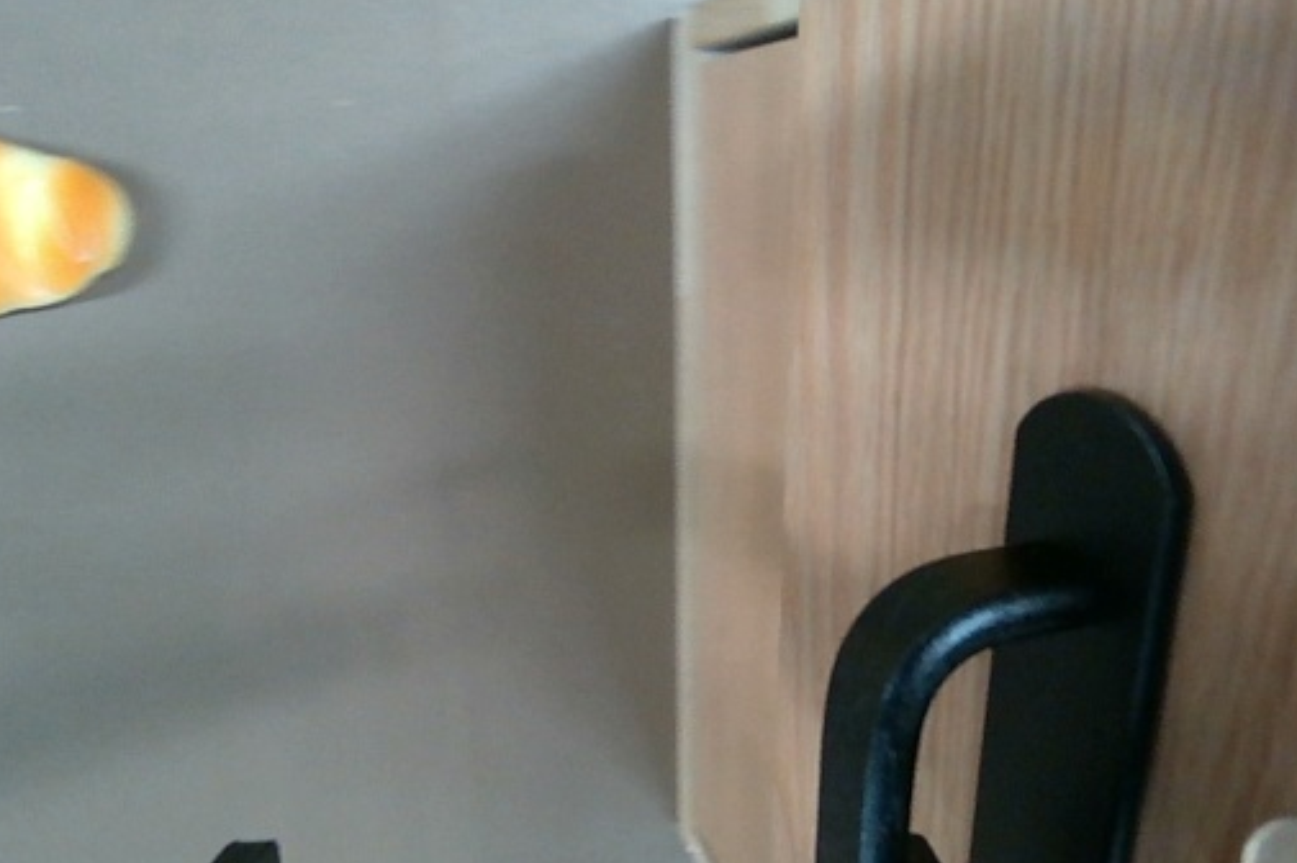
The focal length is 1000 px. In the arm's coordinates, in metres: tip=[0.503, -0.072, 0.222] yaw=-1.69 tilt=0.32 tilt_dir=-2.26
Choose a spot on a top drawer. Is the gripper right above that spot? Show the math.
Top drawer: pixel (1203, 219)
Where the gripper would land: (443, 441)
Error right in the image ≈ 0.081 m
Error up in the image ≈ 0.092 m
Image right, in the arm's axes = (cos(yaw), sin(yaw)) = (cos(-1.69), sin(-1.69)) = (-0.119, -0.993)
Image up, in the arm's axes = (-sin(yaw), cos(yaw)) = (0.993, -0.119)
Move = error right · image right + error up · image up = 0.081 · (-0.119, -0.993) + 0.092 · (0.993, -0.119) = (0.082, -0.091) m
Target = tip + move = (0.503, -0.072) + (0.082, -0.091) = (0.585, -0.163) m
Length of the move = √(0.082² + (-0.091)²) = 0.122 m
Lined up (within 0.02 m)? 0.122 ≥ 0.02, so no
